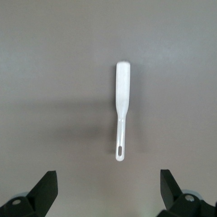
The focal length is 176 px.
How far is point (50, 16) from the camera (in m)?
0.50
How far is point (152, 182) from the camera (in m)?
0.60
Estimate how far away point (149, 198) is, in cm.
60.9
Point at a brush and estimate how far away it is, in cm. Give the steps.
Pixel: (121, 104)
Opposite edges: (121, 160), (123, 61)
Span in the image = √((123 − 121)² + (160 − 61)²) = 99 px
Actual span ≈ 28.3 cm
Distance = focal length × actual span ÷ span in the image = 176 × 28.3 ÷ 99 = 50.3 cm
